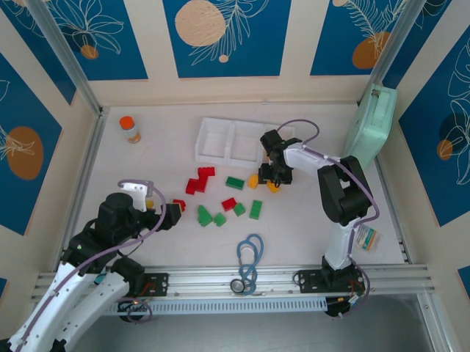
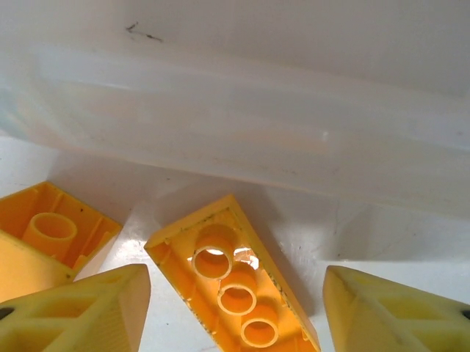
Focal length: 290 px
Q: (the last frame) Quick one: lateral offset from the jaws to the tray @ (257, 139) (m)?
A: 0.006 to the right
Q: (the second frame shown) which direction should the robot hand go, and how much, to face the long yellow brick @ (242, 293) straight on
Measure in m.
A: 0.002 to the right, then 0.009 down
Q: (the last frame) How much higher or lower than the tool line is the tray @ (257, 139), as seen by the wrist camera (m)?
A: 0.042 up
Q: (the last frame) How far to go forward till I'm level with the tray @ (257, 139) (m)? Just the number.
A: 0.017
